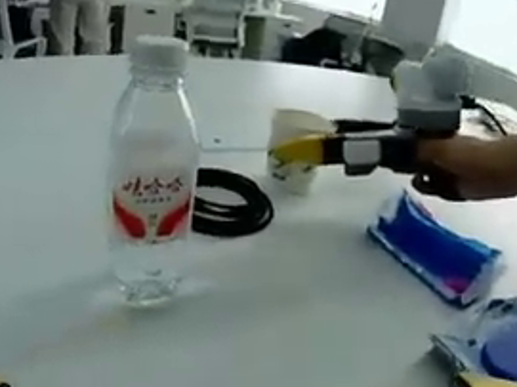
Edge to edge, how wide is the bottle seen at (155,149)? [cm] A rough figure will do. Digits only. 5
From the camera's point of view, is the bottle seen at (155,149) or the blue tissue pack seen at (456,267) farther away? blue tissue pack
